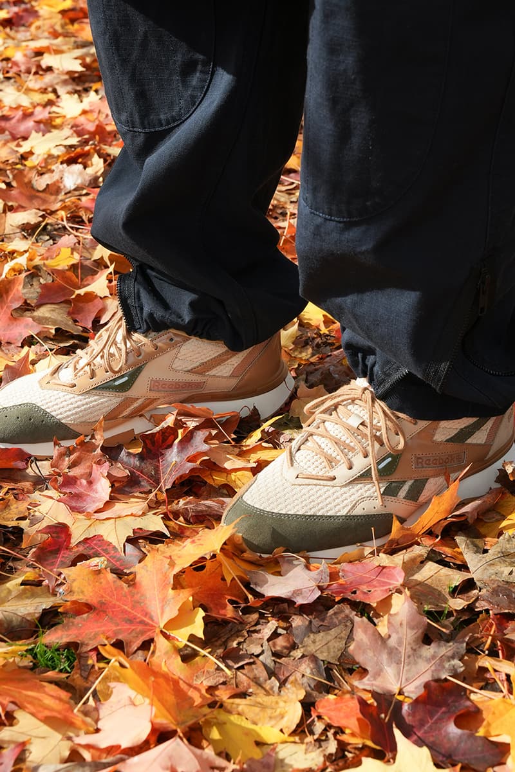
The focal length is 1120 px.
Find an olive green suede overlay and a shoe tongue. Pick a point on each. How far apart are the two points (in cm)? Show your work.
Olive green suede overlay: pixel (304, 528), depth ≈ 97.8 cm
Shoe tongue: pixel (325, 444), depth ≈ 100.0 cm
Offset across the image ≈ 7.4 cm
Depth offset = 100.0 − 97.8 = 2.2 cm
Straight-line distance = √(offset across the image² + depth offset²) = √(7.4² + 2.2²) = 7.7 cm
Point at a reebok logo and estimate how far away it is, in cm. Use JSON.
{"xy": [437, 460], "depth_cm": 100.2}
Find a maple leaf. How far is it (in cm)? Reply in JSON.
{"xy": [119, 605], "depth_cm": 89.7}
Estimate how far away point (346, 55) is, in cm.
79.4
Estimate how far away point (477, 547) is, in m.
0.97
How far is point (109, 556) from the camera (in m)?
0.97
